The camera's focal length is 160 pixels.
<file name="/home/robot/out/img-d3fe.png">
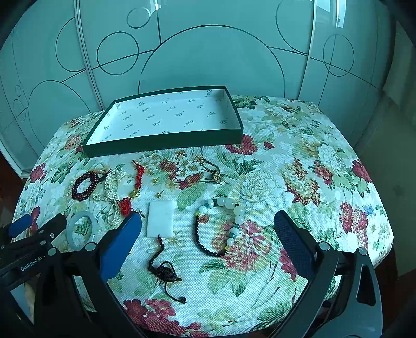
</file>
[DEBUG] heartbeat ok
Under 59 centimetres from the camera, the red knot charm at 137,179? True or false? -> True.
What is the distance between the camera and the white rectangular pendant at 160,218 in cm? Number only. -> 20.0
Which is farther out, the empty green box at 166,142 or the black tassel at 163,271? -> empty green box
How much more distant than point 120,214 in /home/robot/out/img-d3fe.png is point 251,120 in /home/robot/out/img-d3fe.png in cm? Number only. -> 14.5
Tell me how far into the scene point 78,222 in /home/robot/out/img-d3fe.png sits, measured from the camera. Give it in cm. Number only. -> 19.0
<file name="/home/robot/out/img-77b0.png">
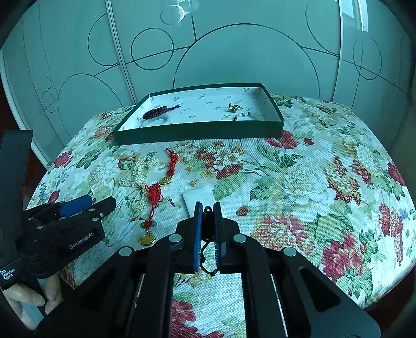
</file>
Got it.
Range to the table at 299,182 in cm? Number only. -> 19.4
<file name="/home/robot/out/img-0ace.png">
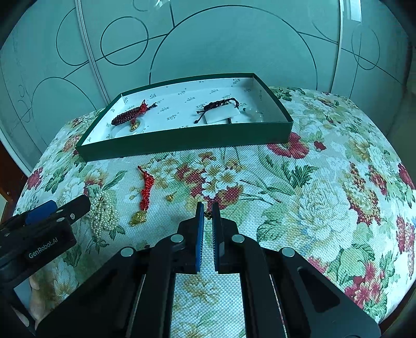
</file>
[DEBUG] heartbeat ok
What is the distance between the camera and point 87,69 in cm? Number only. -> 31.7
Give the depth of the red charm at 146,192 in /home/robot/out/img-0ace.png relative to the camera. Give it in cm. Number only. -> 16.5
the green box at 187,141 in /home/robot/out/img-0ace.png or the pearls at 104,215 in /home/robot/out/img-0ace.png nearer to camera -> pearls
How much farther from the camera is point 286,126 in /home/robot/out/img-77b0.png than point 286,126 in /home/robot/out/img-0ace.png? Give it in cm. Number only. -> 11.0
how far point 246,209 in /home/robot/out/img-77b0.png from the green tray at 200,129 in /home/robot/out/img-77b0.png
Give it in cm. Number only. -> 15.5
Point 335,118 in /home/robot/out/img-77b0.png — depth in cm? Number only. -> 30.4
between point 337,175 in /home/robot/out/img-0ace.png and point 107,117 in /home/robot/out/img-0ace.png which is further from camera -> point 107,117 in /home/robot/out/img-0ace.png
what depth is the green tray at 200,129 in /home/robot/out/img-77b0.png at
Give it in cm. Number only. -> 26.7
